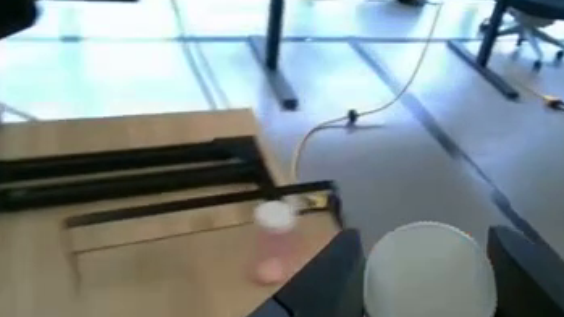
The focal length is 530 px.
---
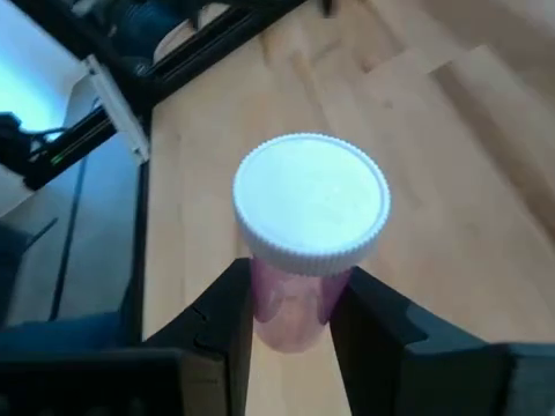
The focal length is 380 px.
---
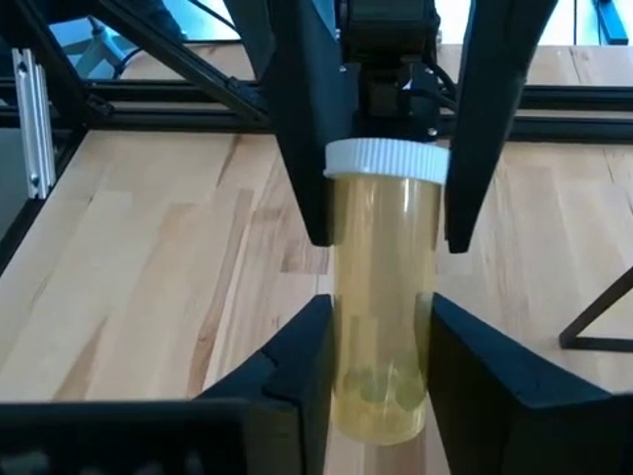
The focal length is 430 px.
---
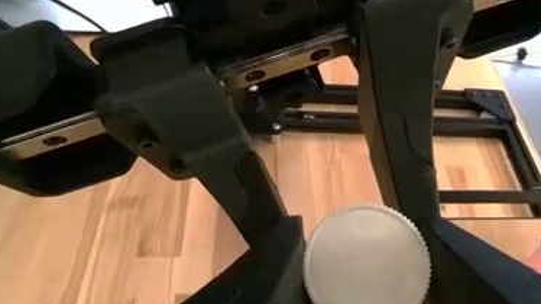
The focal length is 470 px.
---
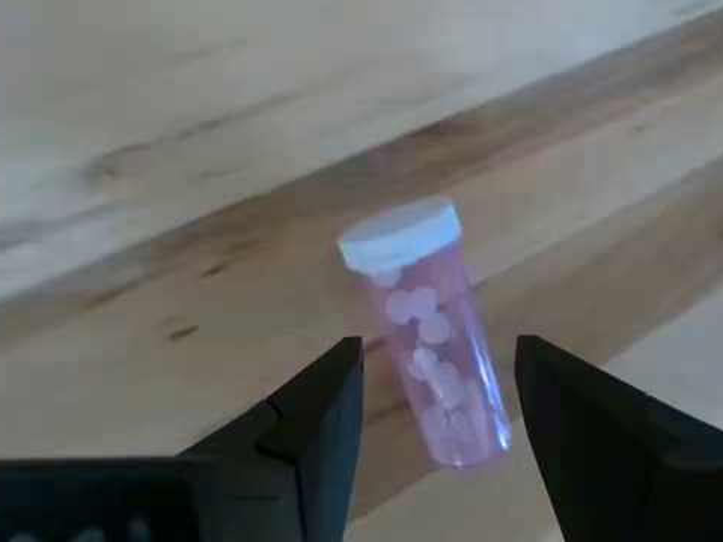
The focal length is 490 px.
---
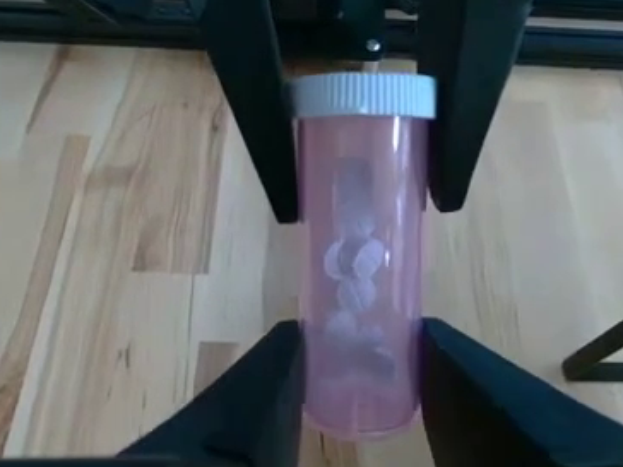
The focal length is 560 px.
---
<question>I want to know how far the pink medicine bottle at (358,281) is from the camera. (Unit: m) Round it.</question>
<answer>0.1 meters</answer>
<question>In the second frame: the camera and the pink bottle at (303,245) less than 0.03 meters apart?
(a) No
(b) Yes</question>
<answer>(a)</answer>
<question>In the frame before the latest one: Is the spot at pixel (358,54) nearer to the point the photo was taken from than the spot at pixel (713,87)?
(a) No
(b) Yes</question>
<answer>(b)</answer>
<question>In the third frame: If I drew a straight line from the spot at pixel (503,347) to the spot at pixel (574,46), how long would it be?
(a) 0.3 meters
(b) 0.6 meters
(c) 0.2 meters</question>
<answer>(b)</answer>
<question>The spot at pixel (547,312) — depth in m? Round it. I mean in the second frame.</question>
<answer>0.2 meters</answer>
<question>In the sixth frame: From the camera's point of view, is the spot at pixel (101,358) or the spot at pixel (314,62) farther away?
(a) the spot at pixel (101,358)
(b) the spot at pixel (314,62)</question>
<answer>(b)</answer>
